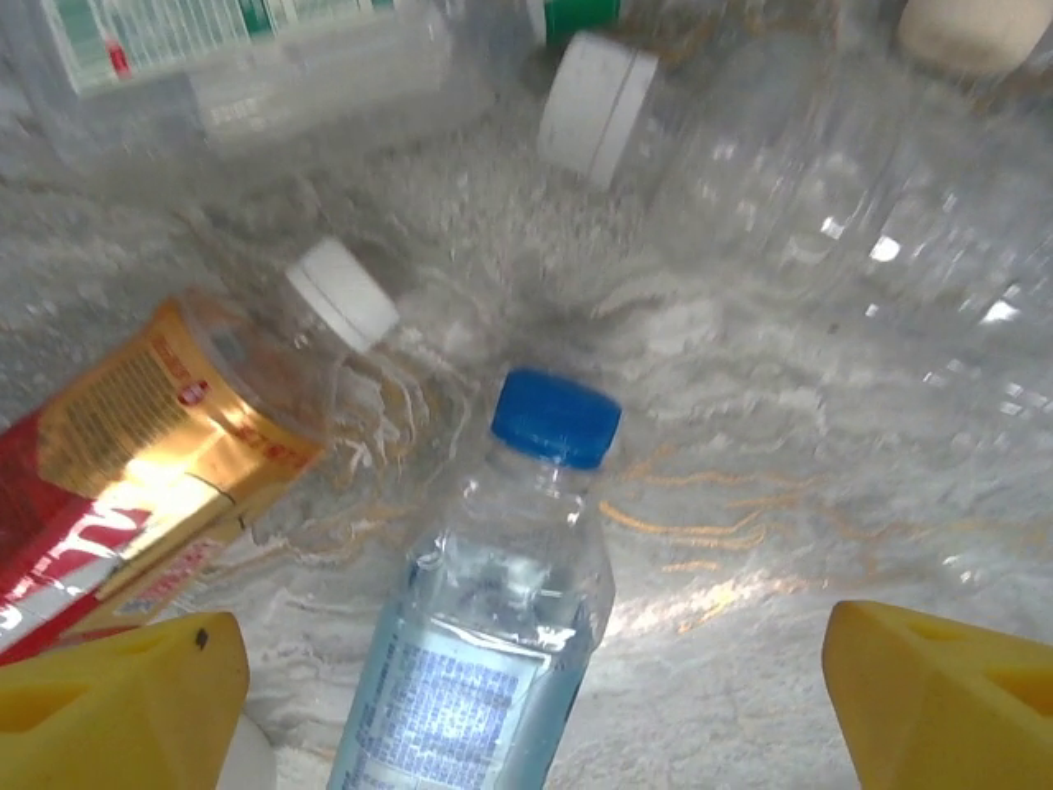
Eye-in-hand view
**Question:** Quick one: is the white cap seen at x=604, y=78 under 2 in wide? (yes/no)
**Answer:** yes

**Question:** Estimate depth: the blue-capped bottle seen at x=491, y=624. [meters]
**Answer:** 0.154 m

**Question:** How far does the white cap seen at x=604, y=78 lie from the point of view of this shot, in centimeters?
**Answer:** 14.3 cm

